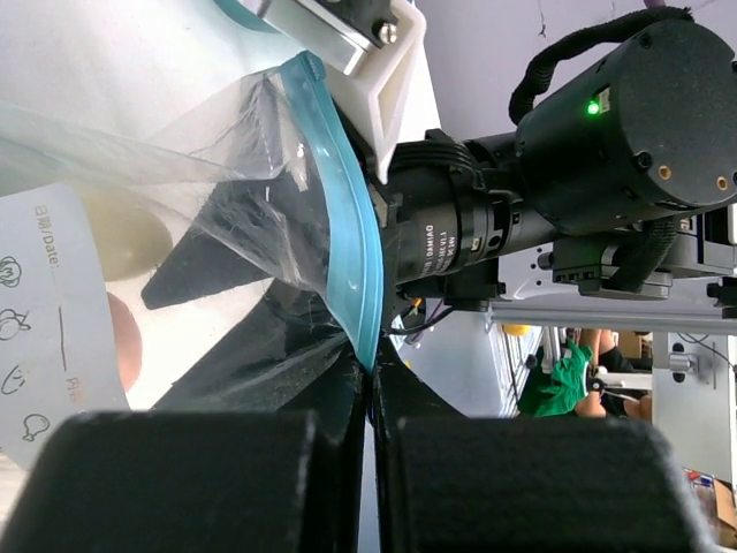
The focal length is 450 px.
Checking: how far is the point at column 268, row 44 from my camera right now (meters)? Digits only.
0.410

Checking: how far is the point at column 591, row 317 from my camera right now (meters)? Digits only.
0.823

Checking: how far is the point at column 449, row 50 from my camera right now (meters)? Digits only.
0.718

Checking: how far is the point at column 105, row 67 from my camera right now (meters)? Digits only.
0.288

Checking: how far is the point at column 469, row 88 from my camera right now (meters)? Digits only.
0.734

